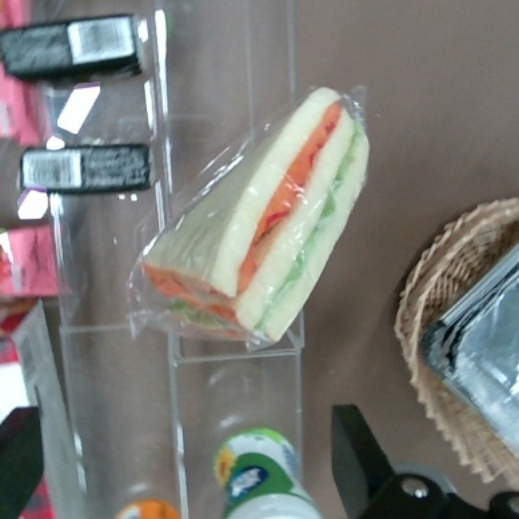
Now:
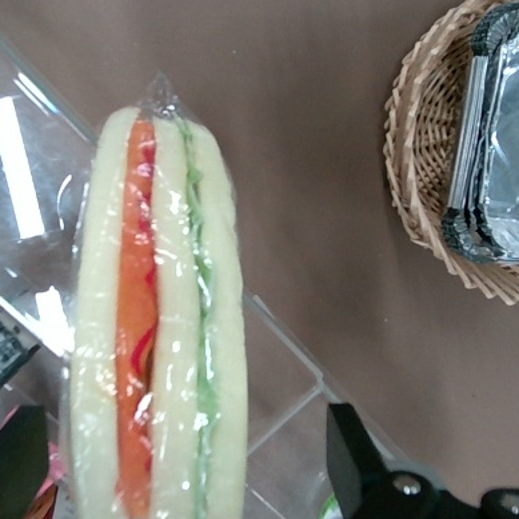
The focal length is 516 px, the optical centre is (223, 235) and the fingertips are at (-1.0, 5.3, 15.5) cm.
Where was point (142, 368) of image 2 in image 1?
[268, 228]
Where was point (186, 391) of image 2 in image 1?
[295, 249]
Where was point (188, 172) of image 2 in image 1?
[347, 152]
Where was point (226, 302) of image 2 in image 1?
[334, 227]
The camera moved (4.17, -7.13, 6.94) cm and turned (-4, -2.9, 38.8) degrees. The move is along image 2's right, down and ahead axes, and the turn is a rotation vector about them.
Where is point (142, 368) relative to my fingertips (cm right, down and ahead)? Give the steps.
Same point in image 1: (268, 228)
Lens distortion: small
Without the rotation = (268, 228) rotated by (4, 2.9, -38.8) degrees = (266, 159)
Parallax in y = 159 − 368 = -209 px
Pixels from centre = 159 − 235 = -76 px
Depth = (focal length × move down − pixels from centre × move ahead) ÷ parallax = (516 × (-7.13) − (-76) × 6.94) ÷ (-209) = (-3679.08 − (-527.44)) ÷ (-209) = -3151.64 ÷ (-209) = 15.1 cm
Right of the camera = (x − centre x) × depth ÷ focal length = (142 − 223) × 15.1 ÷ 516 = -2.4 cm
Down from the camera = (y − centre y) × depth ÷ focal length = (368 − 235) × 15.1 ÷ 516 = 3.9 cm
Offset = (right, down, depth) − fingertips = (-2.4, 3.9, 15.1) − (-1.0, 5.3, 15.5) = (-1.4, -1.4, -0.4) cm
Between the fingers? maybe
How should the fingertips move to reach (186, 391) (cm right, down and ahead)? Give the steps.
Same point in image 1: (295, 249)
Lens distortion: small
Without the rotation = (295, 249) rotated by (4, 2.9, -38.8) degrees = (301, 158)
Parallax in y = 158 − 391 = -233 px
Pixels from centre = 158 − 235 = -77 px
Depth = (focal length × move down − pixels from centre × move ahead) ÷ parallax = (516 × (-7.13) − (-77) × 6.94) ÷ (-233) = (-3679.08 − (-534.38)) ÷ (-233) = -3144.7 ÷ (-233) = 13.5 cm
Right of the camera = (x − centre x) × depth ÷ focal length = (186 − 223) × 13.5 ÷ 516 = -1.0 cm
Down from the camera = (y − centre y) × depth ÷ focal length = (391 − 235) × 13.5 ÷ 516 = 4.1 cm
Offset = (right, down, depth) − fingertips = (-1.0, 4.1, 13.5) − (-1.0, 5.3, 15.5) = (0.0, -1.2, -2.0) cm
Between the fingers? maybe
